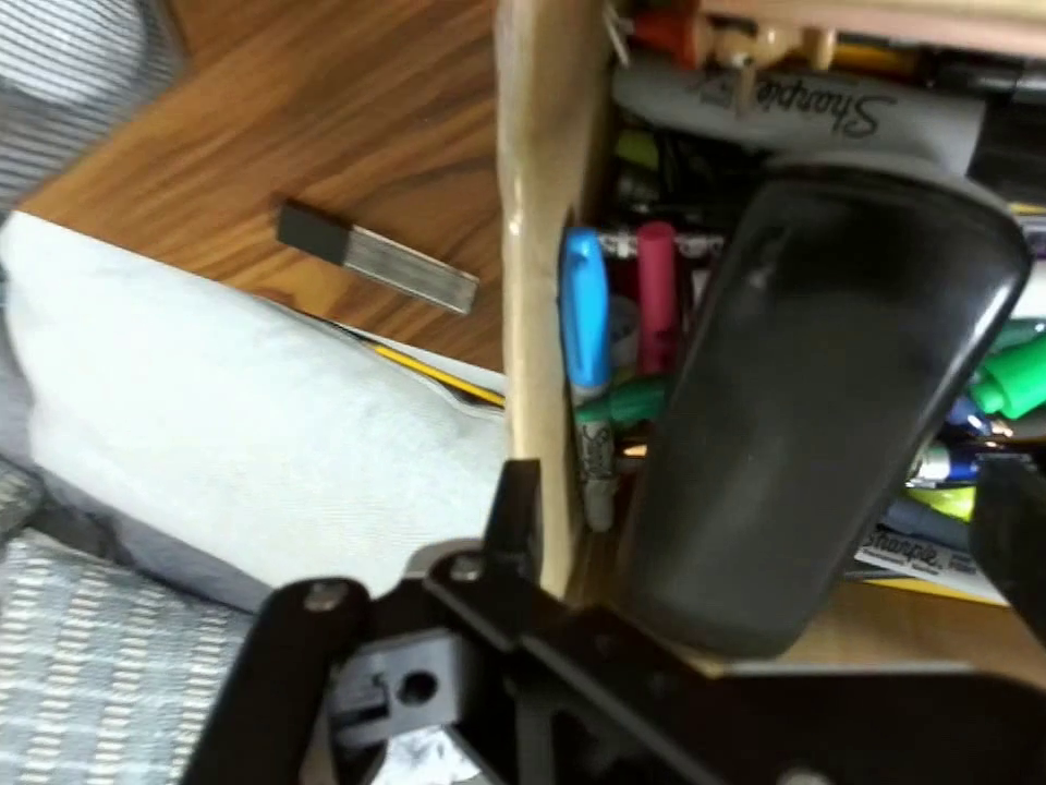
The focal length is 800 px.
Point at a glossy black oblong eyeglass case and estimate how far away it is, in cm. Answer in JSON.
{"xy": [823, 405], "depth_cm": 17.6}
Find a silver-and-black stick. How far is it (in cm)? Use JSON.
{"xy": [380, 258], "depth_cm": 27.8}
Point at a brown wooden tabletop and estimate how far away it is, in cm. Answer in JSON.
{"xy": [362, 121], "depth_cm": 25.4}
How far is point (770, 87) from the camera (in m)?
0.187
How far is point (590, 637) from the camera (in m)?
0.092
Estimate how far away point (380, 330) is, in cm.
29.7
